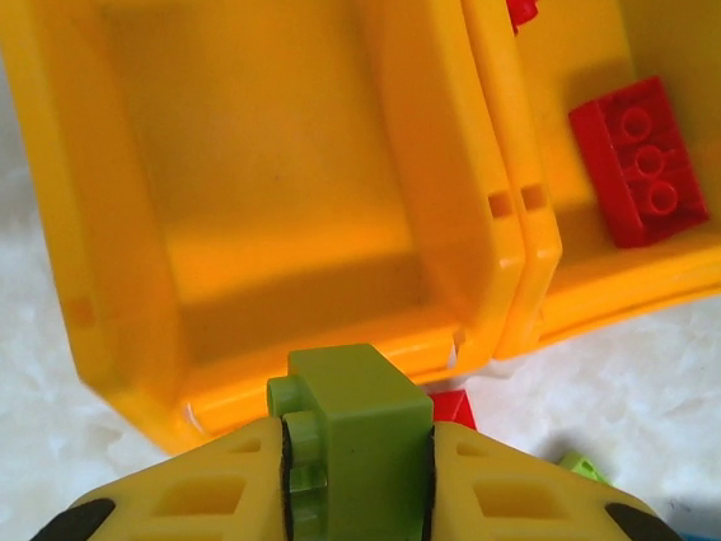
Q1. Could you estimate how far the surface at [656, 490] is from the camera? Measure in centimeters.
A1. Approx. 23.3 centimeters.

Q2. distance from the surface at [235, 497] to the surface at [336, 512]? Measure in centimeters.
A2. Approx. 2.0 centimeters.

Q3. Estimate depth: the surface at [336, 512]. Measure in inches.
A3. Approx. 3.2 inches.

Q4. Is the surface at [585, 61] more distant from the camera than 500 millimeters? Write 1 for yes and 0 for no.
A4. 0

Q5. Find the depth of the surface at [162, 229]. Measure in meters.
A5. Approx. 0.197 meters.

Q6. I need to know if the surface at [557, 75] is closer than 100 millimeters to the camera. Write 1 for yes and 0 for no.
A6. 0

